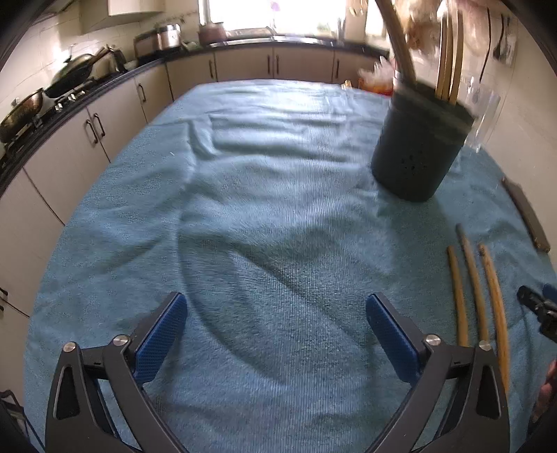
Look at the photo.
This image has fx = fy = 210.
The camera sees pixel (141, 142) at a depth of 230 millimeters.
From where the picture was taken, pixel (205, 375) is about 90 millimeters away.
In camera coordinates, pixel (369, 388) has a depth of 85 millimeters.
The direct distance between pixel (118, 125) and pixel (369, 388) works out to 1233 millimeters.
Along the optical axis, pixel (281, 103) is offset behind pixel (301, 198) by 128 millimeters.
